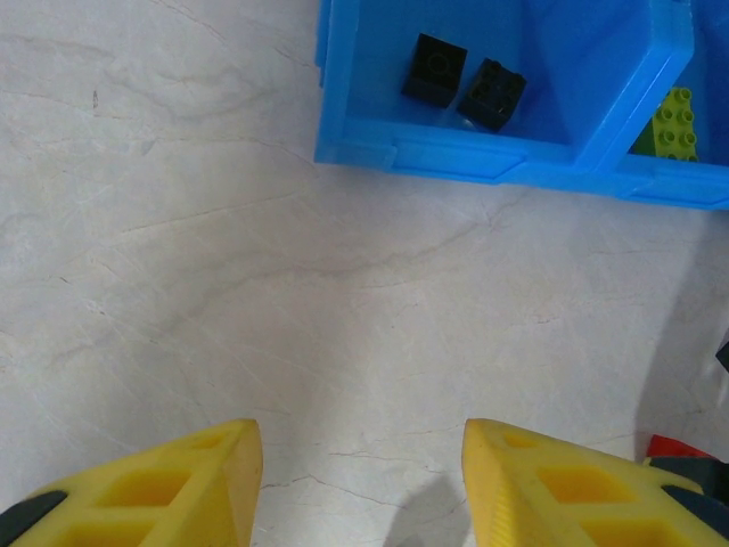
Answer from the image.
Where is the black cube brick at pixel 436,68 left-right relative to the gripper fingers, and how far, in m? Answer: 0.049 m to the right
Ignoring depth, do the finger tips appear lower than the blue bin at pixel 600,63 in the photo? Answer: yes
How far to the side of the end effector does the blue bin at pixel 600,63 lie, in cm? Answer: 12.5 cm to the right
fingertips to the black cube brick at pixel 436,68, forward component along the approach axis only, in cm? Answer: 23.7 cm
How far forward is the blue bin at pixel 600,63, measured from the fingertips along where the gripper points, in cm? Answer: 18.4 cm
